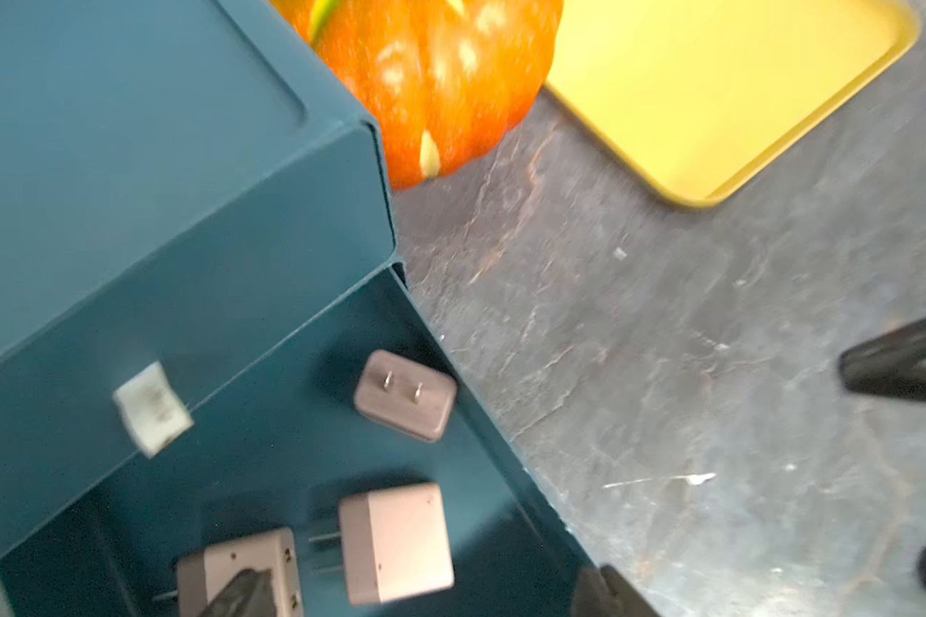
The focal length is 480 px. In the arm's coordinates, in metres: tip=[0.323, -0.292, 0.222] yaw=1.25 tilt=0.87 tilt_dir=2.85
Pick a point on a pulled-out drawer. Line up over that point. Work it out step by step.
Pulled-out drawer: at (484, 462)
Spot straight below the gripper: (432, 558)
Offset right in the image ≈ 0.026 m
Offset up in the image ≈ 0.039 m
Image right, in the arm's axes = (cos(yaw), sin(yaw)) = (cos(1.25), sin(1.25)) = (0.315, 0.949)
Image up, in the arm's axes = (-sin(yaw), cos(yaw)) = (-0.949, 0.315)
Move = offset right * image right + offset up * image up = 0.026 * (0.315, 0.949) + 0.039 * (-0.949, 0.315) = (-0.029, 0.037) m
Goal = tip + move = (0.323, -0.292) + (-0.029, 0.037) = (0.294, -0.255) m
Distance to move = sqrt((-0.029)^2 + 0.037^2) = 0.047 m
Lined up already (within 0.02 m)? 0.047 >= 0.02, so no
